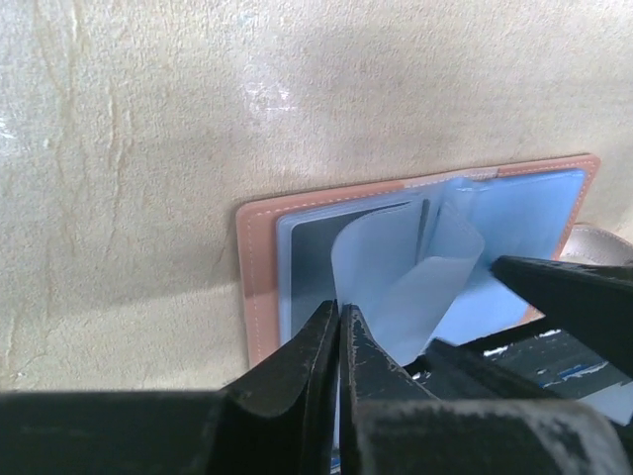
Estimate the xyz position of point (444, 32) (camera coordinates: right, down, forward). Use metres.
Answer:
(0.039, -0.062, 0.124)

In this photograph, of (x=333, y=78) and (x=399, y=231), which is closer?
(x=333, y=78)

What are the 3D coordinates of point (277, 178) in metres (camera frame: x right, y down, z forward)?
(-0.012, -0.018, 0.135)

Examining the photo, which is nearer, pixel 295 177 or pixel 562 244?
pixel 295 177

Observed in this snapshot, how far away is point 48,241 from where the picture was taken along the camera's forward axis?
0.409 feet

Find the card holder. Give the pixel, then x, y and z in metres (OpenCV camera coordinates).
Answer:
[256, 287], at (-0.021, 0.018, 0.156)

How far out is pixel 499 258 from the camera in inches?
6.79

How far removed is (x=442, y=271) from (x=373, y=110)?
7.5cm

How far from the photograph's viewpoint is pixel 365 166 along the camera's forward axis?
0.470 feet

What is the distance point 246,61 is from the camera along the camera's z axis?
0.370 feet

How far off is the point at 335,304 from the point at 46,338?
92mm

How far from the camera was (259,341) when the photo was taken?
17.5 centimetres

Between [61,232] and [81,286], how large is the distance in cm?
2.0

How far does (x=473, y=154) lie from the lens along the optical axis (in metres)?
0.156

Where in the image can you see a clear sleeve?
(383, 262)

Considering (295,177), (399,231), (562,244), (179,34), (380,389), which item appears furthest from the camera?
(562,244)

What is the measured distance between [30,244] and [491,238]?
0.161 meters

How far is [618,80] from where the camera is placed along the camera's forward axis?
157mm

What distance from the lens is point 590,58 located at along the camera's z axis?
147 mm
